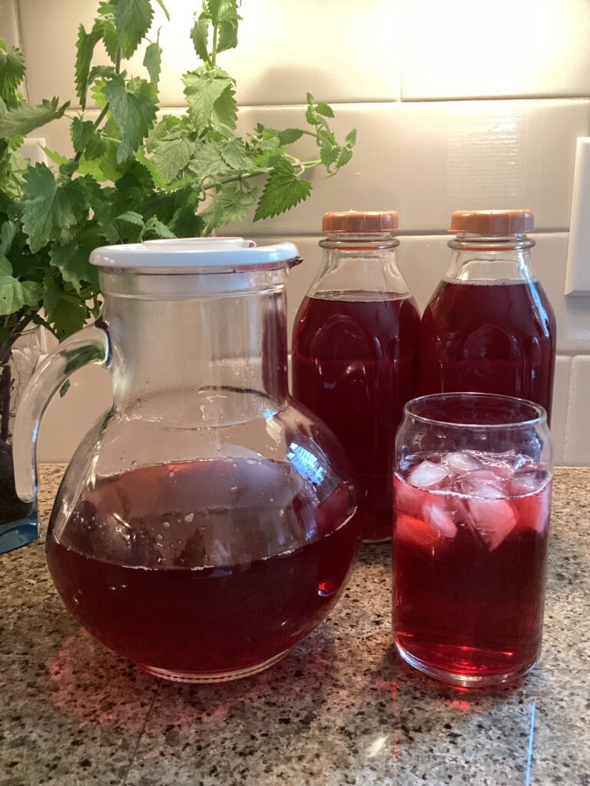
Is the glass pitcher at column 194, row 467 more than 9 cm wide, edge to edge?
A. No
B. Yes
Answer: B.
Could you tell me the width of the iced tea glass at column 471, row 536?
A. 16.8 cm
B. 36.6 cm
C. 3.5 cm
D. 7.7 cm
Answer: D.
Looking at this picture, how long is the iced tea glass at column 471, row 536?
A. 14.9 cm
B. 3.6 cm
C. 7.3 cm
Answer: A.
At what distance from the camera does the white pitcher lid at column 191, row 253 appear?
A. 25.0 cm
B. 51.2 cm
Answer: B.
Camera-to-iced tea glass at column 471, row 536 range?
A. 112.7 cm
B. 26.7 cm
C. 13.0 cm
D. 54.8 cm
Answer: D.
Estimate the actual length of the white pitcher lid at column 191, row 253.
A. 6.8 cm
B. 14.3 cm
C. 9.8 cm
Answer: C.
Give the depth of the red liquid in pitcher at column 200, row 534 relative to the camera.
A. 53.5 cm
B. 36.7 cm
Answer: A.
